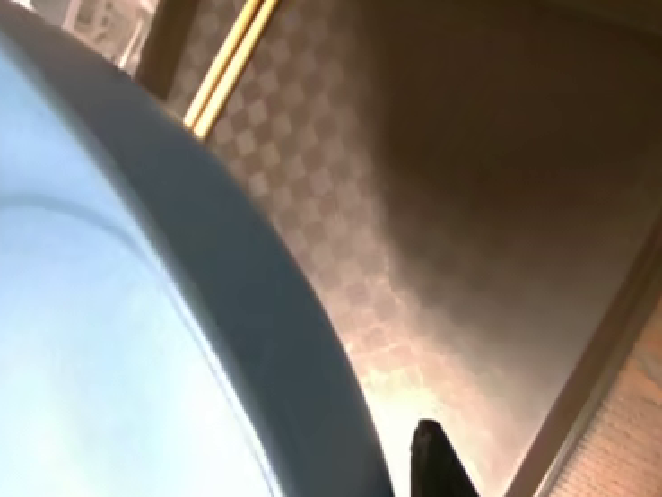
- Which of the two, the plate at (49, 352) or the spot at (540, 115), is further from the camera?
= spot at (540, 115)
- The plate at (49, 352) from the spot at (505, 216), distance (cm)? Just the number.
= 19.7
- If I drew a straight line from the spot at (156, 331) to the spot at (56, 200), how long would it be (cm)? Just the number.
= 3.3
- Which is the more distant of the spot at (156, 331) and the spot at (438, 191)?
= spot at (438, 191)
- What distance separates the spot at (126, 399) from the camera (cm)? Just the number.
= 11.8
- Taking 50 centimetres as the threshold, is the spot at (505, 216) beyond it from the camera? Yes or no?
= no
